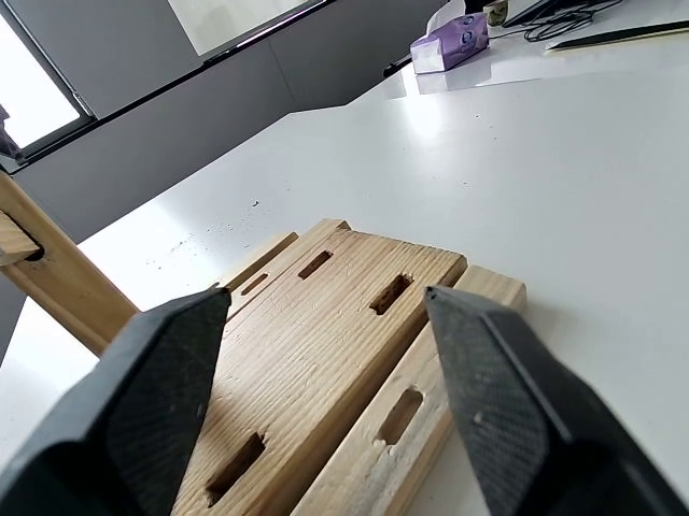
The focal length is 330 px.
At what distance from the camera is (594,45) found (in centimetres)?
44.8

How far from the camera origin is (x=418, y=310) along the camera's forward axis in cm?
19.5

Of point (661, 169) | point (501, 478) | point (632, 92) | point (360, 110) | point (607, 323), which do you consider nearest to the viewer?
point (501, 478)

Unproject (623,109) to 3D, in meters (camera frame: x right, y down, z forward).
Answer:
(0.272, -0.158, 0.305)

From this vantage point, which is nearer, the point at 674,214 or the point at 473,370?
the point at 473,370

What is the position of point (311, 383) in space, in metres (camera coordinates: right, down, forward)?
(-0.013, 0.060, 0.183)

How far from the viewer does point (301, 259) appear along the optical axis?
0.950 ft

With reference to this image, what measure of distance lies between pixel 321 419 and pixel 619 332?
0.509 ft

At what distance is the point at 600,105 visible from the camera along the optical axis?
0.326m

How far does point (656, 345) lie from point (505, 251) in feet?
0.329

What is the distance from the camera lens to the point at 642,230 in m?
0.201

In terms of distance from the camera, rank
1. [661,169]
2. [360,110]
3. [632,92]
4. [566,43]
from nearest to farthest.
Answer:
[661,169], [632,92], [566,43], [360,110]

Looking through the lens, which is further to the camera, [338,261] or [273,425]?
[338,261]

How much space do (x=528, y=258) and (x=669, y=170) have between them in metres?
0.123

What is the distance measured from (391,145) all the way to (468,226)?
25.0cm

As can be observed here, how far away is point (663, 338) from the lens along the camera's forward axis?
0.153 m

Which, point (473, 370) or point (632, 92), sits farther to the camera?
point (632, 92)

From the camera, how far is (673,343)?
15.0cm

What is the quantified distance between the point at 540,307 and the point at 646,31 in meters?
0.491

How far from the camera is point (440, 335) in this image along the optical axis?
0.308 ft

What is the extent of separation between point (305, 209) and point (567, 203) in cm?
28.2

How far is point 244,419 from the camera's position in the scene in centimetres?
18.1

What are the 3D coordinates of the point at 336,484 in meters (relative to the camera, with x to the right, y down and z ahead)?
(0.000, 0.090, 0.141)
